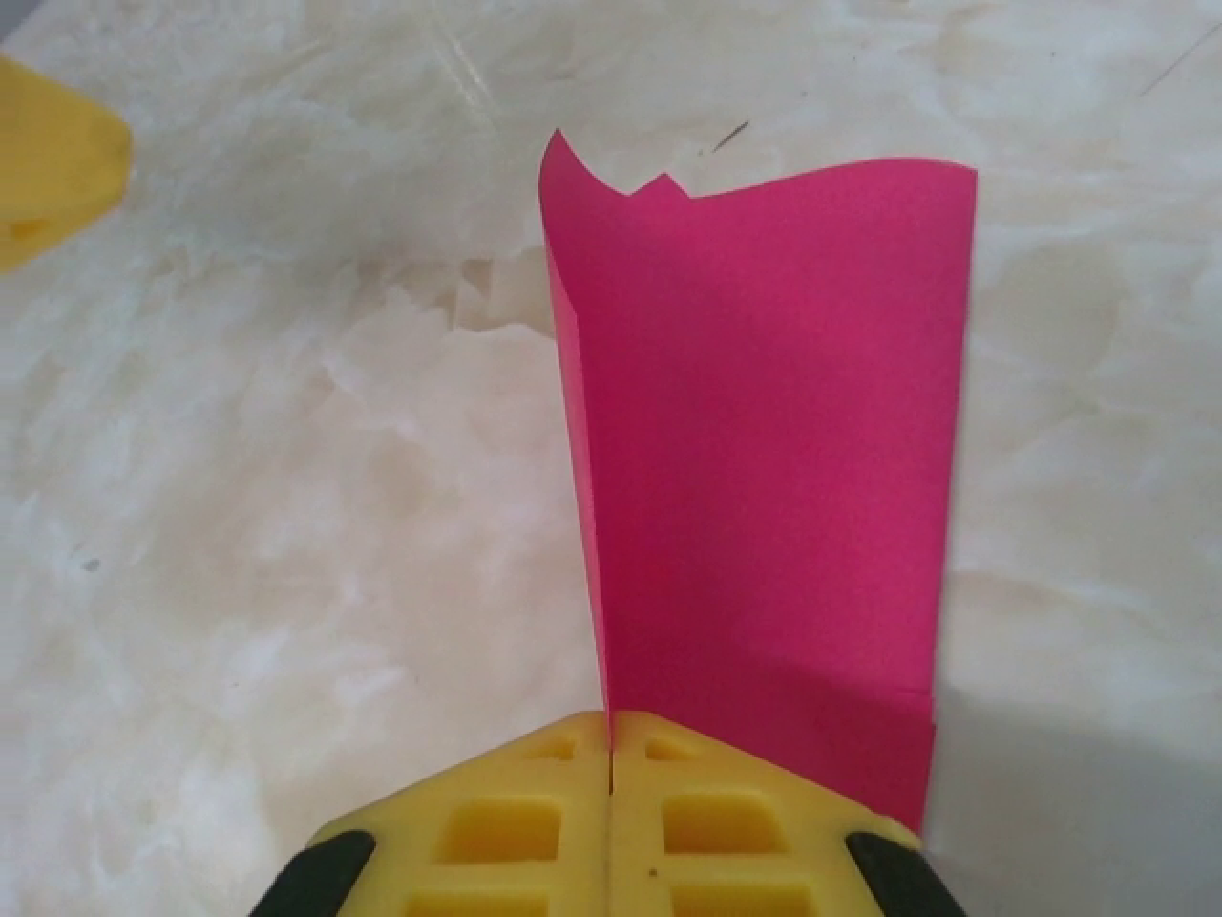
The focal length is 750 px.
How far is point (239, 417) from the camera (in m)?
0.188
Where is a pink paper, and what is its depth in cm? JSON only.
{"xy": [760, 339], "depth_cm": 13.7}
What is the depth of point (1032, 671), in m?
0.099
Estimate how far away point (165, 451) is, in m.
0.193
